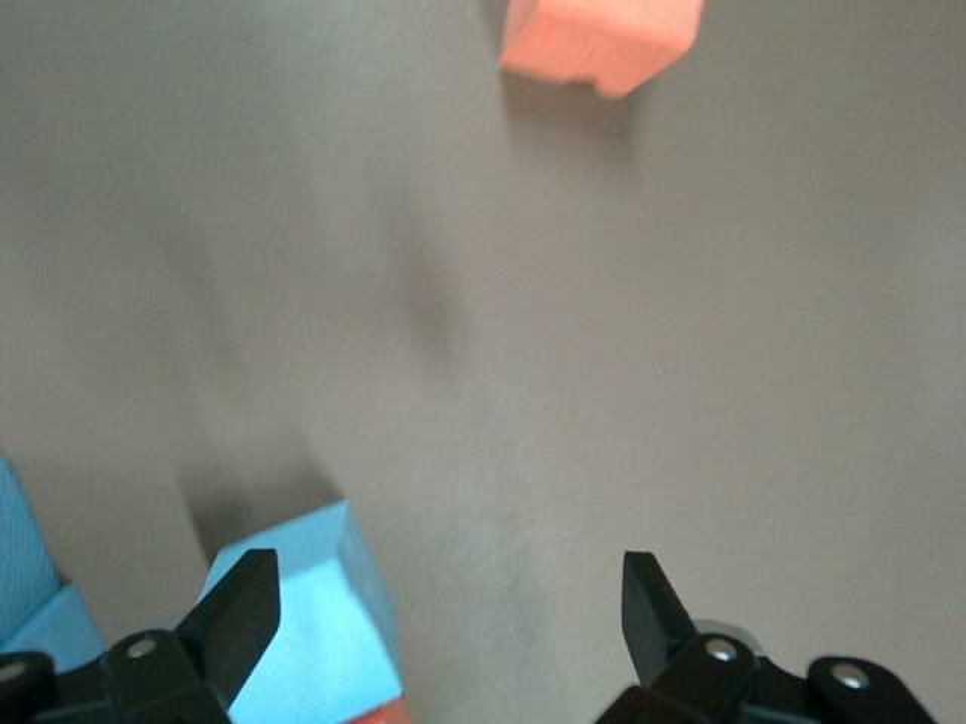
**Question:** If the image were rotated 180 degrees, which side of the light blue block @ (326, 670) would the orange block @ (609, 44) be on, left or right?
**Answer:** left

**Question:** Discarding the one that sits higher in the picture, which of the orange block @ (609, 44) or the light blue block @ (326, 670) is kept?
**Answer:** the light blue block

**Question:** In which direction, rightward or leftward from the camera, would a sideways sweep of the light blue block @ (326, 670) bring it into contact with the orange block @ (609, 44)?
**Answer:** rightward

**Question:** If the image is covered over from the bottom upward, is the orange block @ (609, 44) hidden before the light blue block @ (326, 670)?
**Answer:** no

